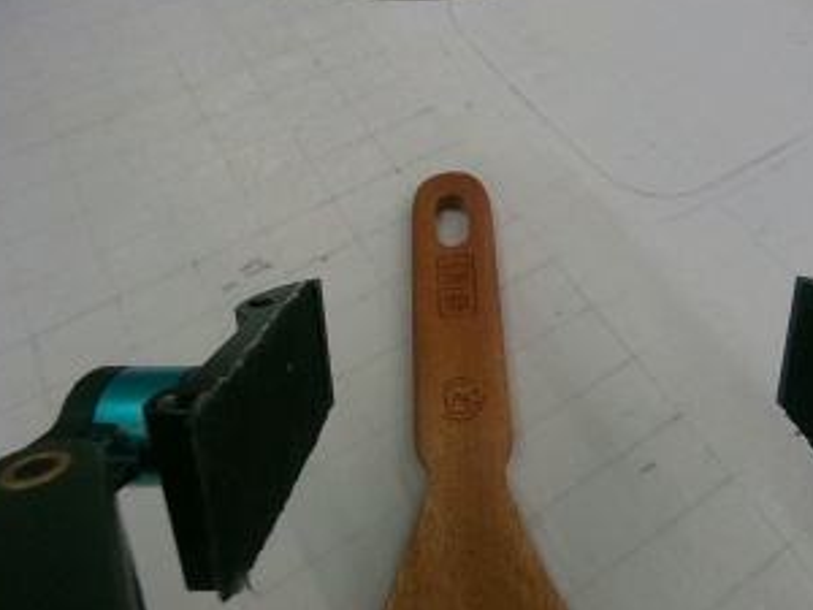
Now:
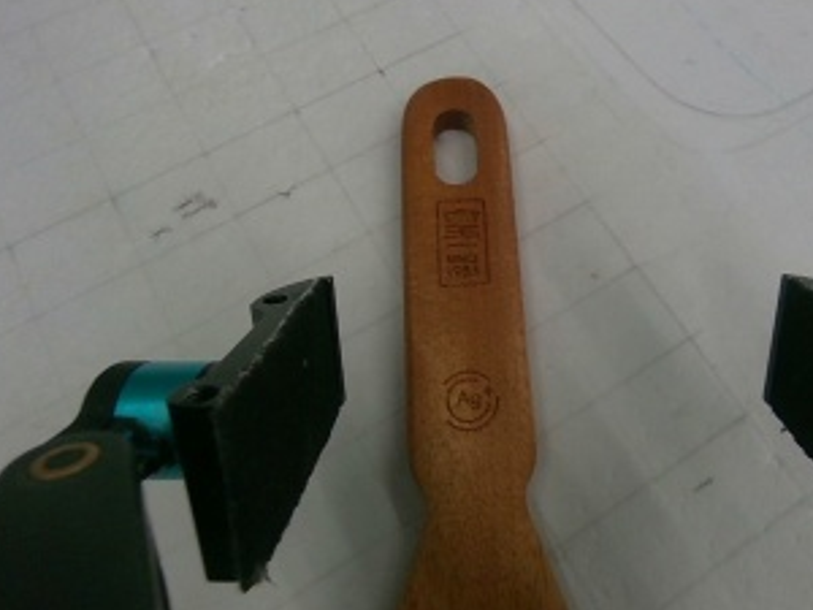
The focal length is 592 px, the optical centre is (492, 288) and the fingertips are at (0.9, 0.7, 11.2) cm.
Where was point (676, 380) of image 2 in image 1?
[624, 389]
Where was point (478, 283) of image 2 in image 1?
[468, 315]
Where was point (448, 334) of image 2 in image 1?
[446, 351]
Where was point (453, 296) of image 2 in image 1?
[450, 324]
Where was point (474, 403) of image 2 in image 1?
[465, 400]
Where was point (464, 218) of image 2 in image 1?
[458, 269]
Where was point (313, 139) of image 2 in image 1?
[345, 219]
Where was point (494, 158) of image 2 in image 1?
[481, 227]
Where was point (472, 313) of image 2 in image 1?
[464, 335]
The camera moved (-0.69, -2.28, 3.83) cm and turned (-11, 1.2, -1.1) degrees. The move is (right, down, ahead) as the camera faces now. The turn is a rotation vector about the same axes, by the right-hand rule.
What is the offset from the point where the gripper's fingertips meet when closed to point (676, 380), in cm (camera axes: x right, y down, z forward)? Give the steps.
Match in image 1: (624, 389)
Lens distortion: small
Without the rotation = (624, 389) rotated by (11, -1.2, 1.1) degrees = (608, 277)
Disparity in y = 277 - 380 = -103 px
Pixels from centre = 277 - 288 = -11 px
Depth = (focal length × move down - pixels from centre × move ahead) / disparity = (592 × (-2.28) - (-11) × 3.83) / (-103) = (-1349.76 - (-42.13)) / (-103) = -1307.63 / (-103) = 12.7 cm
Right of the camera = (x - centre x) × depth / focal length = (676 - 492) × 12.7 / 592 = 3.9 cm
Down from the camera = (y - centre y) × depth / focal length = (380 - 288) × 12.7 / 592 = 2.0 cm
Offset = (right, down, depth) - fingertips = (3.9, 2.0, 12.7) - (0.9, 0.7, 11.2) = (3.0, 1.3, 1.5) cm
Is that point where the fingertips would close? maybe
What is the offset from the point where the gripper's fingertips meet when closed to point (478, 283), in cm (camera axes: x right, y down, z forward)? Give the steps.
Match in image 1: (468, 315)
Lens distortion: small
Without the rotation = (468, 315) rotated by (11, -1.2, 1.1) degrees = (456, 200)
Disparity in y = 200 - 283 = -83 px
Pixels from centre = 200 - 288 = -88 px
Depth = (focal length × move down - pixels from centre × move ahead) / disparity = (592 × (-2.28) - (-88) × 3.83) / (-83) = (-1349.76 - (-337.04)) / (-83) = -1012.72 / (-83) = 12.2 cm
Right of the camera = (x - centre x) × depth / focal length = (478 - 492) × 12.2 / 592 = -0.3 cm
Down from the camera = (y - centre y) × depth / focal length = (283 - 288) × 12.2 / 592 = -0.1 cm
Offset = (right, down, depth) - fingertips = (-0.3, -0.1, 12.2) - (0.9, 0.7, 11.2) = (-1.2, -0.8, 1.0) cm
Is that point where the fingertips would close? maybe
